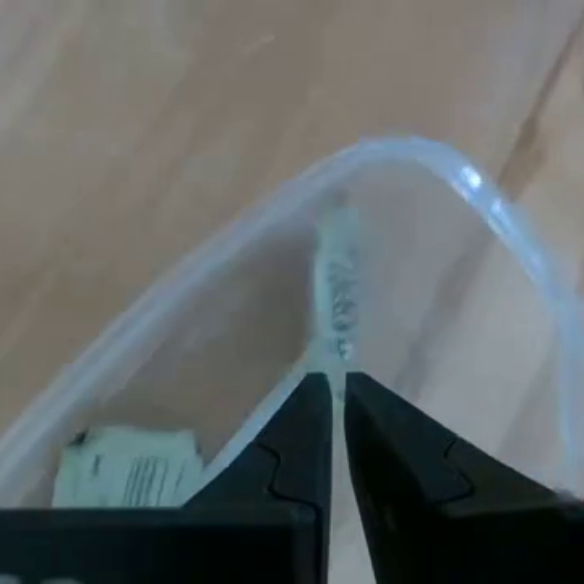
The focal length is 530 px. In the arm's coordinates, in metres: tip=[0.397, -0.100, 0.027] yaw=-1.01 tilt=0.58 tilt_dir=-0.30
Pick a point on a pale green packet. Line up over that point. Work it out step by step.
Pale green packet: at (333, 292)
Going straight down, the gripper lands at: (271, 372)
Gap right in the image ~ 0.013 m
Gap up in the image ~ 0.020 m
Image right, in the arm's axes = (cos(yaw), sin(yaw)) = (cos(-1.01), sin(-1.01)) = (0.532, -0.847)
Image up, in the arm's axes = (-sin(yaw), cos(yaw)) = (0.847, 0.532)
Move = gap right * image right + gap up * image up = 0.013 * (0.532, -0.847) + 0.020 * (0.847, 0.532) = (0.024, 0.000) m
New position = tip + move = (0.397, -0.100) + (0.024, 0.000) = (0.421, -0.100) m
Distance to move = sqrt(0.024**2 + 0.000**2) = 0.024 m
Lined up to begin with (within 0.02 m)? 0.024 >= 0.02, so no
